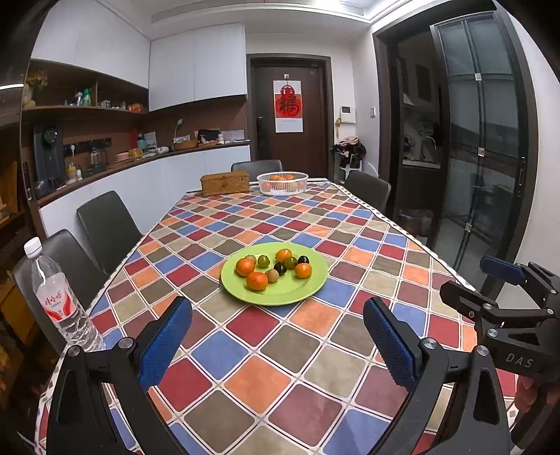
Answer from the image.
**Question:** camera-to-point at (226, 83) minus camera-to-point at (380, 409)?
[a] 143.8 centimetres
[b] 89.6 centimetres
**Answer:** [a] 143.8 centimetres

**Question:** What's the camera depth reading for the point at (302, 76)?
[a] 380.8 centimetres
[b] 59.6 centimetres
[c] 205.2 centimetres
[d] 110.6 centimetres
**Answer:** [c] 205.2 centimetres

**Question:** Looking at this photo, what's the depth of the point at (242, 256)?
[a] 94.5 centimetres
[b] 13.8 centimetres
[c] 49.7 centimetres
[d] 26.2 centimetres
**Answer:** [c] 49.7 centimetres

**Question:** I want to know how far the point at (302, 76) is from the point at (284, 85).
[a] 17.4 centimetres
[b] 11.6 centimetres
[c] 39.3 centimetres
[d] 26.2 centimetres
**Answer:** [d] 26.2 centimetres

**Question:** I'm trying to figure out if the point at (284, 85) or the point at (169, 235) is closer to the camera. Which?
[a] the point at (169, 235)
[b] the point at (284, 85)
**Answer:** [a] the point at (169, 235)

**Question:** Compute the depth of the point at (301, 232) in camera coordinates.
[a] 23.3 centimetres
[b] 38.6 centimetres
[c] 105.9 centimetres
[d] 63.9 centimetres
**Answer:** [d] 63.9 centimetres

